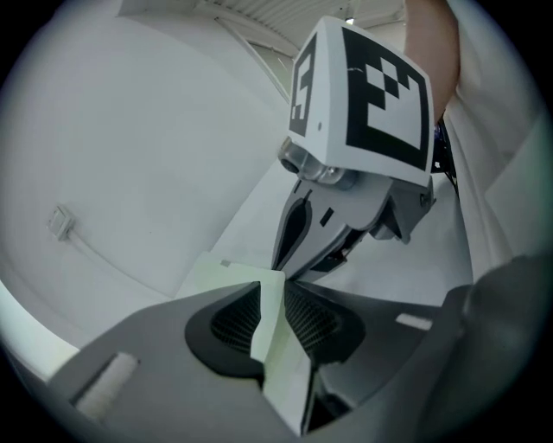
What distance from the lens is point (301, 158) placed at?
102 millimetres

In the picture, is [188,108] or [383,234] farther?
[188,108]

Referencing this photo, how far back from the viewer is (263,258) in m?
0.27

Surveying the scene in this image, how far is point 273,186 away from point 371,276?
15.49 inches

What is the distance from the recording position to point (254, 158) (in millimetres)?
731

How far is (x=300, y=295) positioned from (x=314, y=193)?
3.23 inches

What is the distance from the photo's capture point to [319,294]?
62 millimetres

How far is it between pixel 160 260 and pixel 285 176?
545 mm

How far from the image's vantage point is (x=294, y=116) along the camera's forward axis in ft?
0.29

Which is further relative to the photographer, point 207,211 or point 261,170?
point 261,170

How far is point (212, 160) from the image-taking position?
0.54 m

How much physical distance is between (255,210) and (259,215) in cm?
4.5

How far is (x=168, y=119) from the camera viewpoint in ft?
1.25

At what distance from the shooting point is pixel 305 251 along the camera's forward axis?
0.345 feet

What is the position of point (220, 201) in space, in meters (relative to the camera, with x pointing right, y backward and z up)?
(-0.238, -0.560, 0.076)

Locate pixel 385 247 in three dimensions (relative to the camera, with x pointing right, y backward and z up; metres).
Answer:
(0.156, -0.145, -0.042)

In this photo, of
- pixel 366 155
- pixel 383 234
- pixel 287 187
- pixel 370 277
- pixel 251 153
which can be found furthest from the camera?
pixel 251 153

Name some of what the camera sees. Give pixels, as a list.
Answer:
- folder (229,279)
